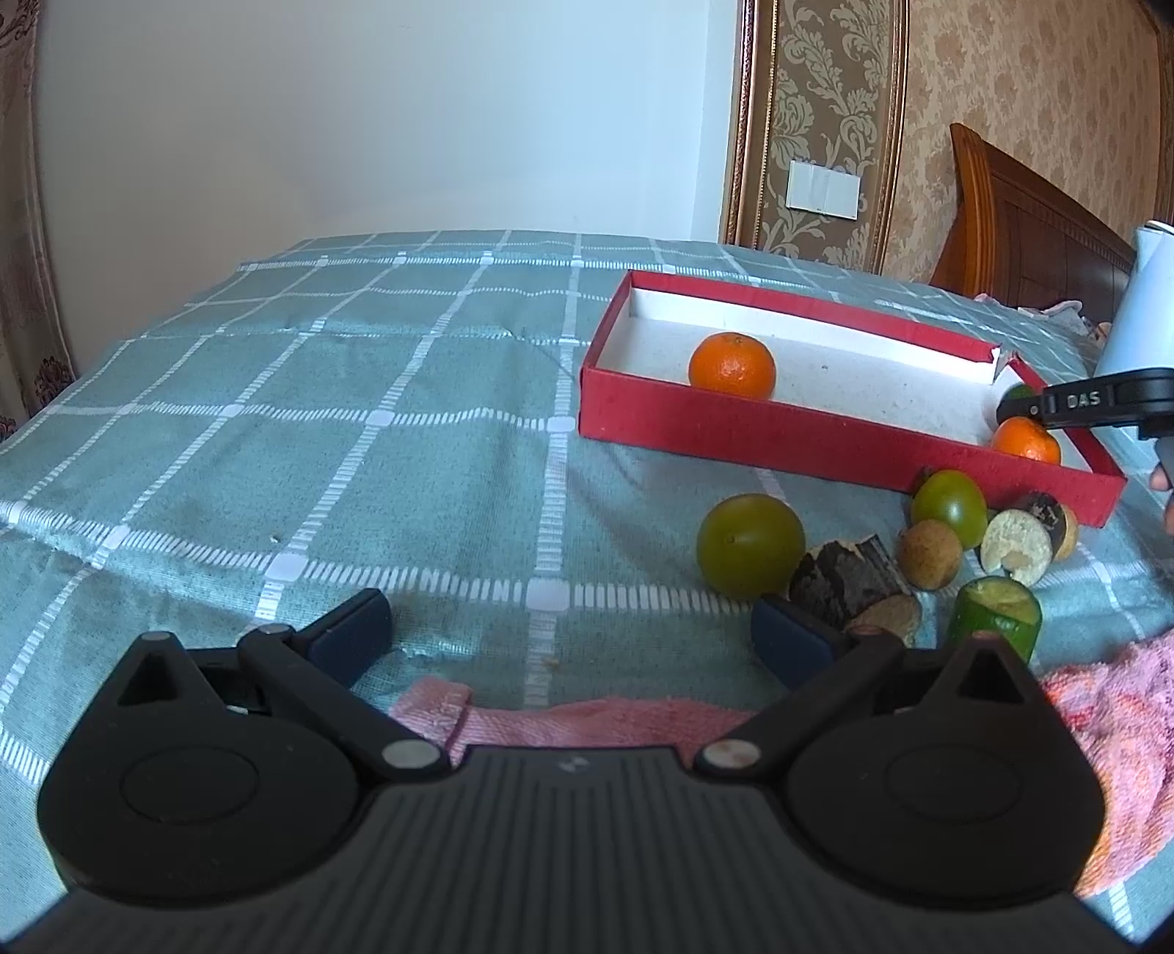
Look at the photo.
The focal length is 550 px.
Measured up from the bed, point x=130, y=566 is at 0 cm.
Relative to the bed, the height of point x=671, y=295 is 2 cm.
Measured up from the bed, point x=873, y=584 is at 3 cm.
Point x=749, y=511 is 3 cm above the bed.
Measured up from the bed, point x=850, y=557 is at 3 cm.
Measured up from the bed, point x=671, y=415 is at 2 cm.
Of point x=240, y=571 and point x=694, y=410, point x=240, y=571 is lower.
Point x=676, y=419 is 2 cm above the bed.
